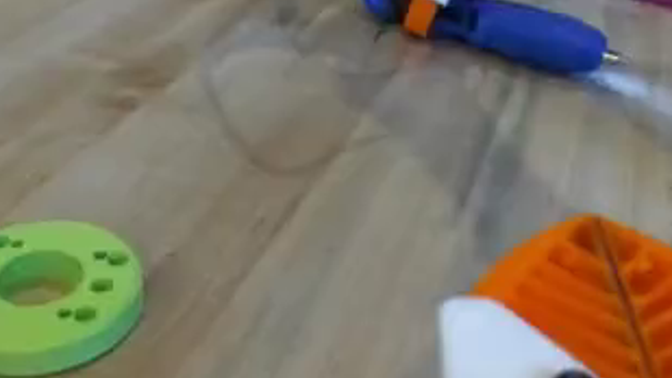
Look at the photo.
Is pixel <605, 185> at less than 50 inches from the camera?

yes

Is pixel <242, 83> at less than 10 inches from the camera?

no

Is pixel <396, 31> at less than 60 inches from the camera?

yes

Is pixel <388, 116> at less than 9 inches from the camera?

no

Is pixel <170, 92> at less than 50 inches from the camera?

yes

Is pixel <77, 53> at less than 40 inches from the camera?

yes

